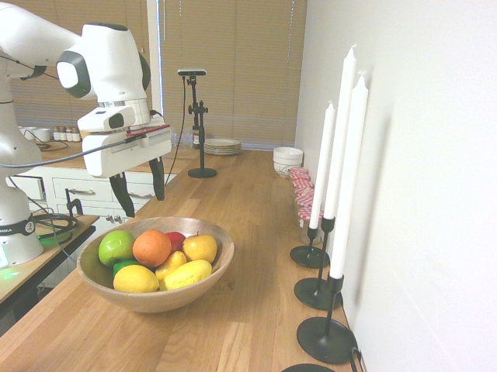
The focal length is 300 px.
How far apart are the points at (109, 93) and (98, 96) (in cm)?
3.1
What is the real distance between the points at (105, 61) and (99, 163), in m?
0.170
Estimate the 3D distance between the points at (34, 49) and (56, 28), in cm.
6.5
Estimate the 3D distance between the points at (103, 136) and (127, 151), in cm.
6.3
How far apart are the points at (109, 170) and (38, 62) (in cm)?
37.1
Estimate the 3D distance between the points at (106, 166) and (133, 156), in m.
0.062
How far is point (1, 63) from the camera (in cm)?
75.0
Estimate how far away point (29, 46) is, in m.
0.647
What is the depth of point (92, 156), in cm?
50.9
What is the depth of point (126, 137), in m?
0.562
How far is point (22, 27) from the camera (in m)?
0.631
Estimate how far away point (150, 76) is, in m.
0.658
